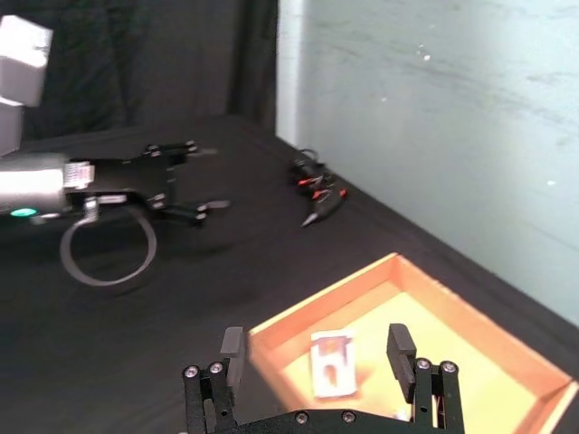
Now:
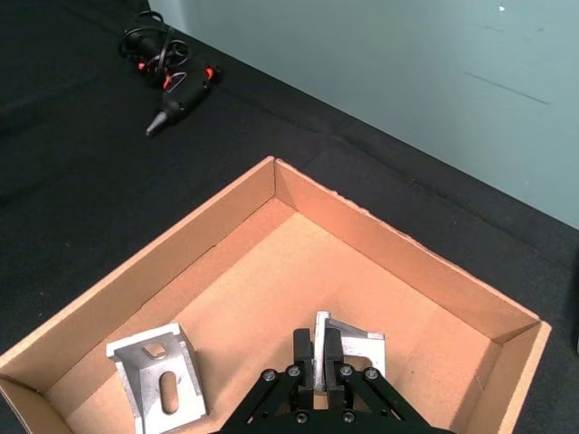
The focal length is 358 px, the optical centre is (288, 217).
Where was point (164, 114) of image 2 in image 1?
[315, 215]
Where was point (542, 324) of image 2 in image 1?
[571, 384]
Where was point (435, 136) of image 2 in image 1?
[493, 265]
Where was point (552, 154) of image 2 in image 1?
out of view
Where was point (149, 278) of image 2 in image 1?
[320, 309]
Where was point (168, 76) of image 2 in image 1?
[318, 191]
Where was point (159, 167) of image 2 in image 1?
[311, 247]
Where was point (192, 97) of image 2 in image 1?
[332, 207]
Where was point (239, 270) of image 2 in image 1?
[366, 319]
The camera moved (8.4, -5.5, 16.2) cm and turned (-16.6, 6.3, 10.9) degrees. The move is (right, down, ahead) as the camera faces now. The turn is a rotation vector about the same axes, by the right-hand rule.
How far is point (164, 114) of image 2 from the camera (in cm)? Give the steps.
In image 1: (315, 215)
Lens distortion: small
With the camera's turn undone = (315, 215) rotated by (16.6, -6.3, -10.9) degrees = (265, 107)
Shift in x = 265 - 164 = 101 px
Pixels from centre = 265 - 288 = -23 px
Depth = (focal length * move right - pixels from centre * move ahead) / shift = (358 * 8.4 - (-23) * 16.2) / 101 = (3007.2 - (-372.6)) / 101 = 3379.8 / 101 = 33.5 cm
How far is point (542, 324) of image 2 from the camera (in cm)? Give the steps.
In image 1: (571, 384)
Lens distortion: small
With the camera's turn undone = (571, 384) rotated by (16.6, -6.3, -10.9) degrees = (510, 219)
Shift in y = 219 - 324 = -105 px
Pixels from centre = 219 - 217 = 2 px
Depth = (focal length * move down - pixels from centre * move ahead) / shift = (358 * (-5.5) - 2 * 16.2) / (-105) = (-1969 - 32.4) / (-105) = -2001.4 / (-105) = 19.1 cm
